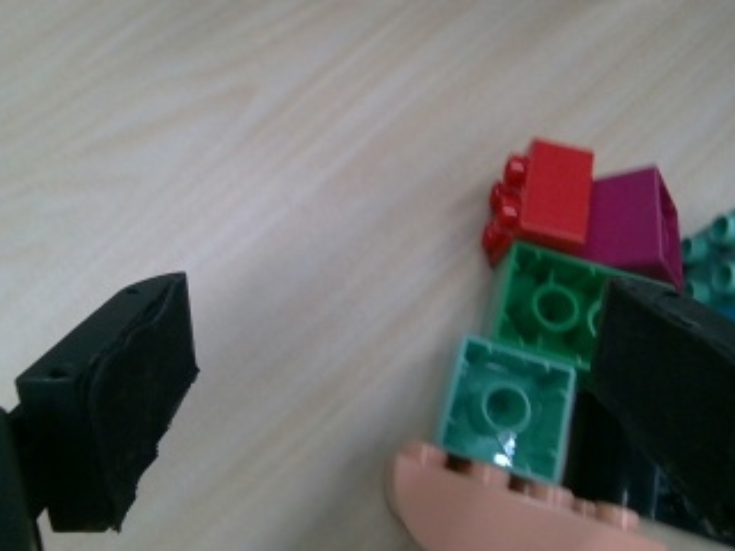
I want to know how far the point at (x=304, y=340) is from the point at (x=194, y=276).
a. 1.7 in b. 0.8 in
Answer: a
How far is the point at (x=345, y=439) away from the point at (x=607, y=386)?
a. 3.3 in b. 5.3 in c. 1.2 in d. 2.0 in
Answer: a
How far from the camera would you say the point at (x=540, y=120) is?
a. 7.7 in b. 35.4 in c. 3.6 in d. 16.5 in
Answer: a
